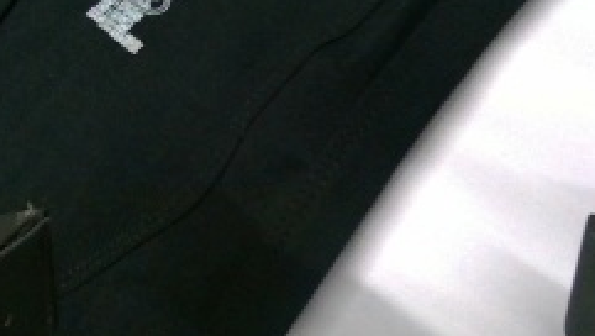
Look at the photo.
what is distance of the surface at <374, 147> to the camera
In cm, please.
Approximately 12.8 centimetres.

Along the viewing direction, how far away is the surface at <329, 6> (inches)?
Estimated at 5.7 inches.

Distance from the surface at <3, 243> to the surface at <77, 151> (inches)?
3.3 inches or so.

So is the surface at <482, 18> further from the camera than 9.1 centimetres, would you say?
yes

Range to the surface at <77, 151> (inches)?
Roughly 5.9 inches from the viewpoint.

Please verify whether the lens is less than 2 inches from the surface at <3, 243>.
no

